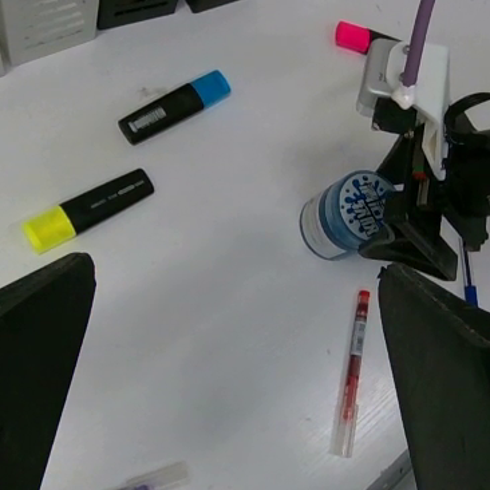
**Question:** Is the blue cylinder at (348, 220) positioned less than 60 cm from the arm's fingertips? Reply YES or NO.
**Answer:** YES.

